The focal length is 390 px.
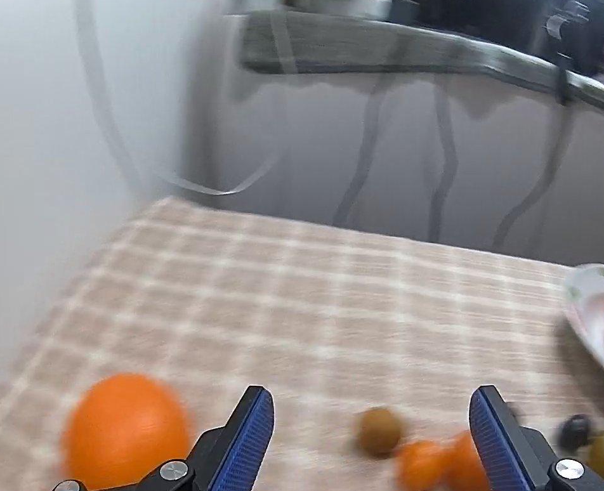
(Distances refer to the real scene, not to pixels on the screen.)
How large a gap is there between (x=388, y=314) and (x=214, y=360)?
128 millimetres

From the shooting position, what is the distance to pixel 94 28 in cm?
25.4

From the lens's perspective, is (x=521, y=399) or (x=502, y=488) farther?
(x=521, y=399)

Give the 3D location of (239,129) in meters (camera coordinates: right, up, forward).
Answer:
(-0.091, 0.163, 0.529)

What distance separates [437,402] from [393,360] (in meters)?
0.041

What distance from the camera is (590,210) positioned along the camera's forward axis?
473 millimetres

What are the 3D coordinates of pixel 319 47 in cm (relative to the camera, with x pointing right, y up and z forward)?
(1.2, 24.7, 44.2)

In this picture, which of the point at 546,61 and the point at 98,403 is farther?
the point at 546,61

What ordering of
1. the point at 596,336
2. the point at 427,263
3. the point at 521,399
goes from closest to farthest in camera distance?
the point at 521,399 < the point at 596,336 < the point at 427,263

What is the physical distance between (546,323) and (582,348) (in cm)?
3.8

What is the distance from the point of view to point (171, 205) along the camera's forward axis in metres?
0.394

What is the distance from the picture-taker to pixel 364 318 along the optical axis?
27.1 cm

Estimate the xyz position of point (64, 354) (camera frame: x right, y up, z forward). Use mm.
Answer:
(-169, -68, 228)

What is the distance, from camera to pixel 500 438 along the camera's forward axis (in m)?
0.076

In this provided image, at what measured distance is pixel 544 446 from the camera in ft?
0.227

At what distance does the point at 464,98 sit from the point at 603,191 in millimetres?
262

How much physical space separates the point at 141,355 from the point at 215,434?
0.167 metres

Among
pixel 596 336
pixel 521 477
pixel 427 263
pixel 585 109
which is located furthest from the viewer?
pixel 585 109

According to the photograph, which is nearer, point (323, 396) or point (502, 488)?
point (502, 488)

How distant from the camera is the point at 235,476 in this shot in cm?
8.1

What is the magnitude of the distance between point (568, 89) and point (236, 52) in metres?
0.416

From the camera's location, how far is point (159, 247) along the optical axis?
13.16 inches

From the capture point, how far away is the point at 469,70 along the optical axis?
411mm
